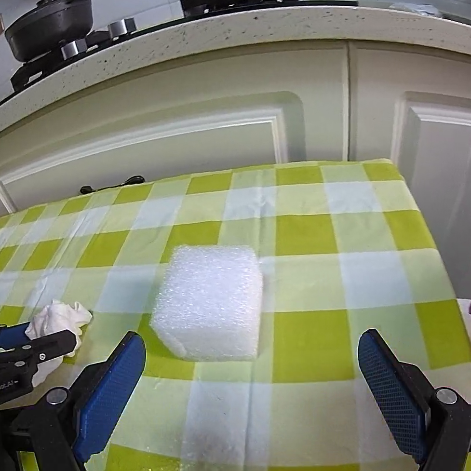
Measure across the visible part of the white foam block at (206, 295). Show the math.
Physical span ≈ 8.1 cm
Edges: (205, 360), (207, 246)
Span in pixels = √((207 − 205)² + (360 − 246)²) = 114 px
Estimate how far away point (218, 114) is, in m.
0.348
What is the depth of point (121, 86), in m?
0.310
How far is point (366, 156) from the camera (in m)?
0.372
